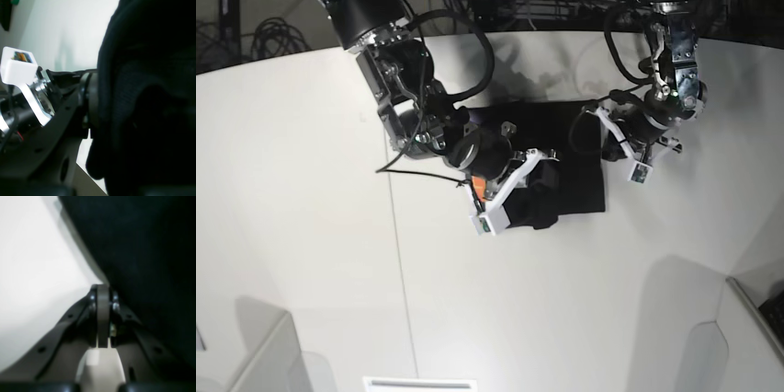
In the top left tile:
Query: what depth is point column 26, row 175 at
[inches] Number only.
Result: 1.8
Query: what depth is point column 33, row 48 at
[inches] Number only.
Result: 17.5
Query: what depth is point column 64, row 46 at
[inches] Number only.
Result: 13.3
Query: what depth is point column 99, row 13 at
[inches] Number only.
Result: 10.5
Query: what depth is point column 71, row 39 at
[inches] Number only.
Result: 12.7
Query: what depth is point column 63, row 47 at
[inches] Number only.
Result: 13.5
